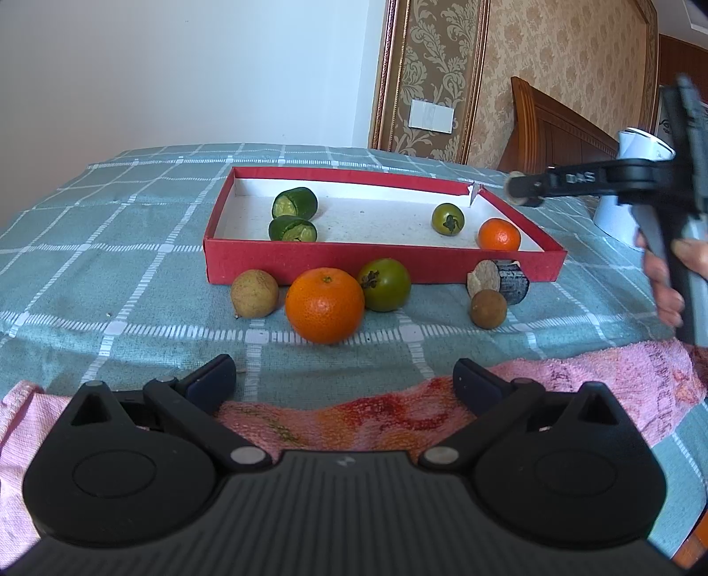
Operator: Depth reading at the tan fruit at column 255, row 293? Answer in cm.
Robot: 17.7 cm
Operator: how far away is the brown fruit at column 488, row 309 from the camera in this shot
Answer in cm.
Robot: 19.7 cm
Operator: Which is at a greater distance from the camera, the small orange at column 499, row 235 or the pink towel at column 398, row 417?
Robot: the small orange
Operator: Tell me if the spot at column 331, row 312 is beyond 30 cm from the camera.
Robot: no
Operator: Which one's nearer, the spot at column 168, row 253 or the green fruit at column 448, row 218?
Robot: the spot at column 168, row 253
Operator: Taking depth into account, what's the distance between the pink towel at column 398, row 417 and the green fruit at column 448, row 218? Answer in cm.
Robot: 23.1 cm
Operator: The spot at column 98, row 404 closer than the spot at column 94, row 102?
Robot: yes
